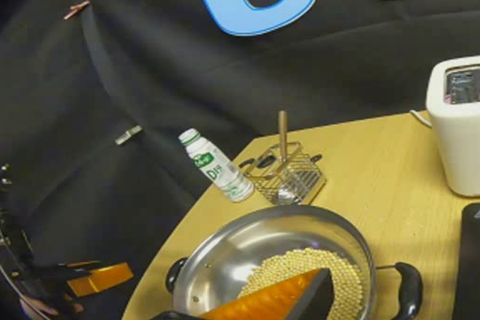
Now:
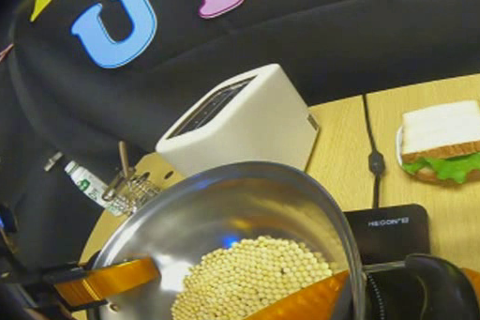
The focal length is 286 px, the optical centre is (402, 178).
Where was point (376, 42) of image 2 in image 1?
out of view
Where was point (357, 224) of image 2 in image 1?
out of view
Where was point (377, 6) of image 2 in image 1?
out of view
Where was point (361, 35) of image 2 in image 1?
out of view
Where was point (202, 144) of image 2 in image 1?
out of view
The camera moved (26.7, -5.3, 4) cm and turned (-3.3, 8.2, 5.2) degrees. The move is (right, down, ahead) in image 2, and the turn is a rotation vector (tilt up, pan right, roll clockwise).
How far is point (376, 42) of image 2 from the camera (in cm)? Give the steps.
Match in image 1: out of view, so can't triangulate
Estimated depth ≈ 50.8 cm
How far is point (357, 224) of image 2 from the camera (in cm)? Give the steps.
Match in image 1: out of view, so can't triangulate
Estimated depth ≈ 21.6 cm
